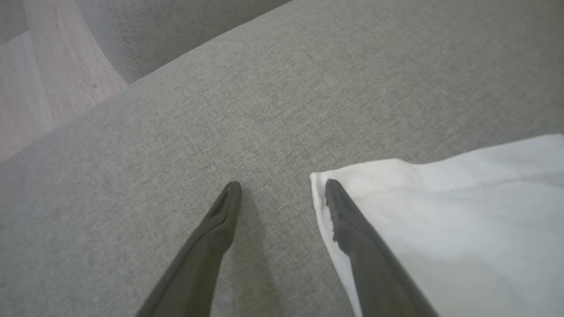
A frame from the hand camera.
measured depth of the spot at pixel x=227, y=125 = 13 centimeters.
estimated 3D distance, the spot at pixel x=473, y=122 to the spot at pixel x=64, y=130 = 25 centimeters.
deeper of the spot at pixel x=473, y=122 and the spot at pixel x=54, y=78 = The spot at pixel x=54, y=78.
the spot at pixel x=339, y=80–the spot at pixel x=54, y=78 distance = 88 centimeters.
